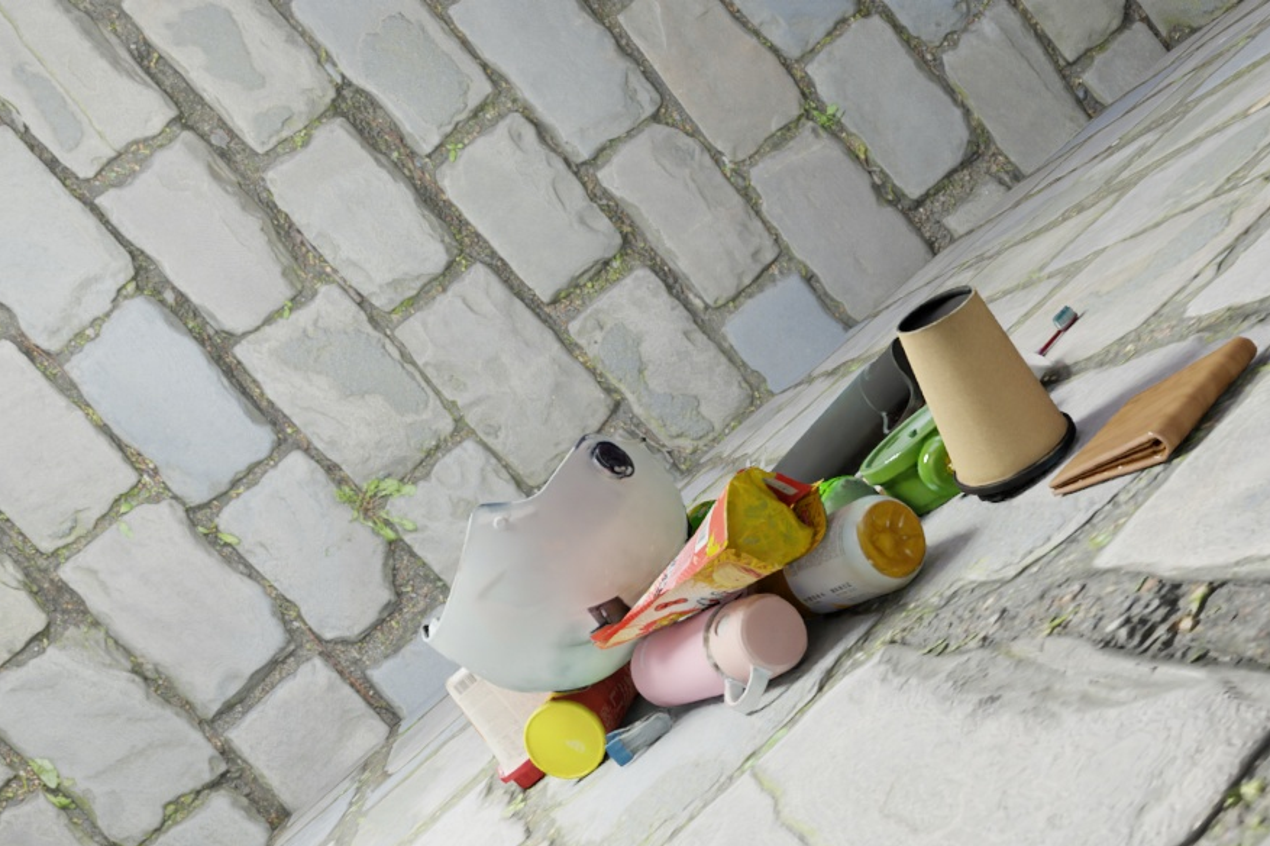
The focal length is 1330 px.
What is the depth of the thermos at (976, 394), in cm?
92.1
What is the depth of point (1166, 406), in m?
0.794
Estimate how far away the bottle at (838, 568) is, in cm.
97.5
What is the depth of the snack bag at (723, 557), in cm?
97.1
